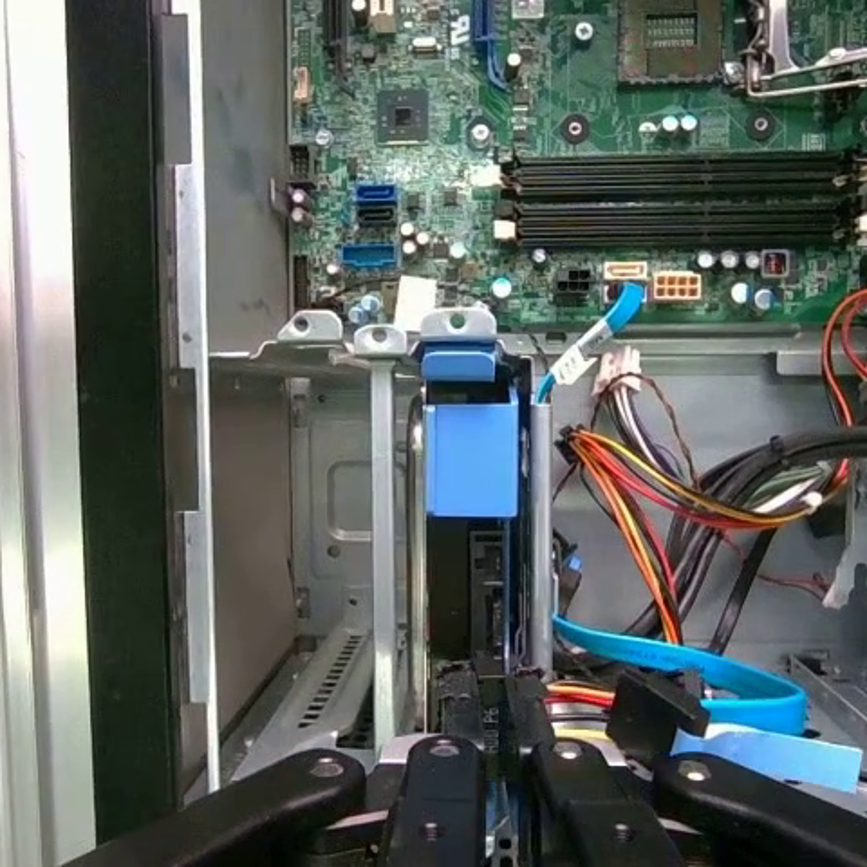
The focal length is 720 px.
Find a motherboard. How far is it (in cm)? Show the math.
Pixel: (519, 158)
Endpoints: (291, 165), (866, 165)
Size in the image = 866 - 291 = 575 px
True size: about 22.8 cm
Distance = focal length * true size / size in the image = 720 * 22.8 / 575 = 28.5 cm
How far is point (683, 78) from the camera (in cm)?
28.8
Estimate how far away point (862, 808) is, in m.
0.206
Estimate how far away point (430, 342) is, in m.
0.166
